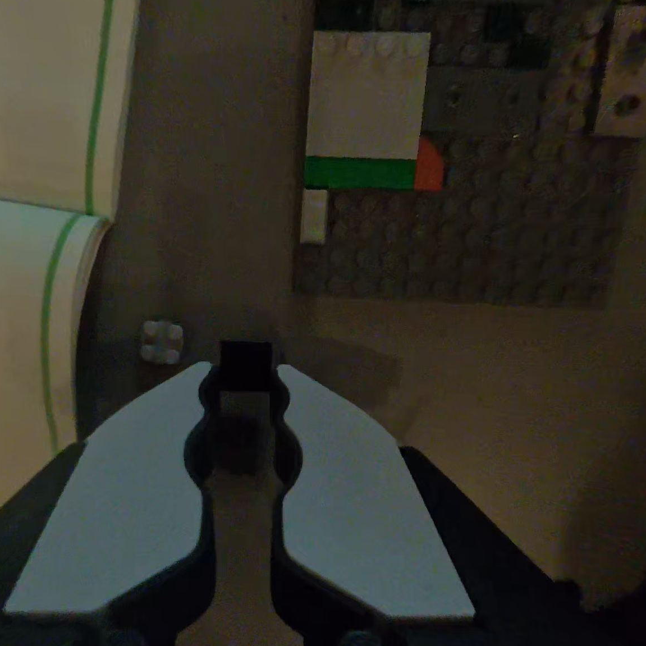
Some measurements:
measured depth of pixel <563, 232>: 6.3 in
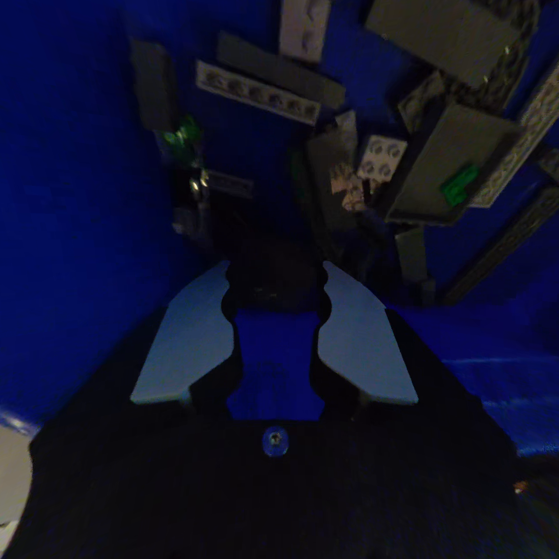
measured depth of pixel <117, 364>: 2.7 in
